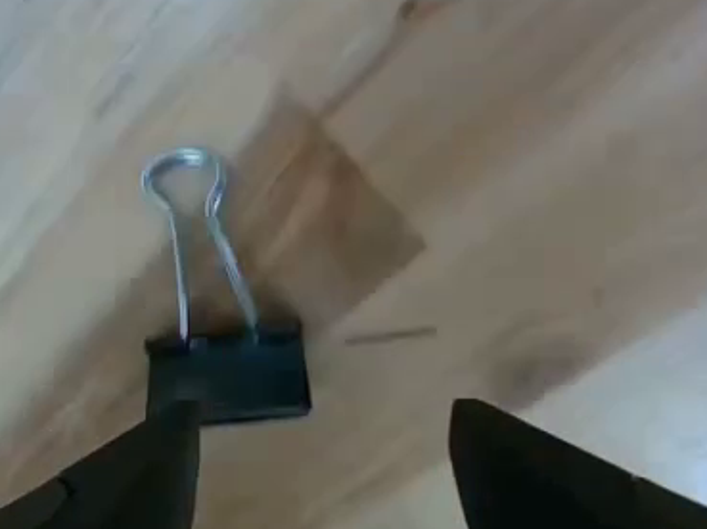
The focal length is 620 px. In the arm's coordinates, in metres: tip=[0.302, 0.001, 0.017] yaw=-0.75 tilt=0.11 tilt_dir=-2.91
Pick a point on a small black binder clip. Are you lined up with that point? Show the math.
Small black binder clip: pixel (236, 370)
Going straight down, the gripper lands at: (328, 360)
Offset right in the picture ≈ -0.019 m
Offset up in the picture ≈ 0.000 m
Picture right, in the arm's axes = (cos(yaw), sin(yaw)) = (cos(-0.75), sin(-0.75)) = (0.732, -0.682)
Picture up, in the arm's axes = (-sin(yaw), cos(yaw)) = (0.682, 0.732)
Move = offset right × picture right + offset up × picture up = -0.019 × (0.732, -0.682) + 0.000 × (0.682, 0.732) = (-0.014, 0.013) m
Goal = tip + move = (0.302, 0.001) + (-0.014, 0.013) = (0.288, 0.014) m
Distance to move = √((-0.014)² + 0.013²) = 0.019 m
Lined up (within 0.02 m)? 0.019 < 0.02, so yes
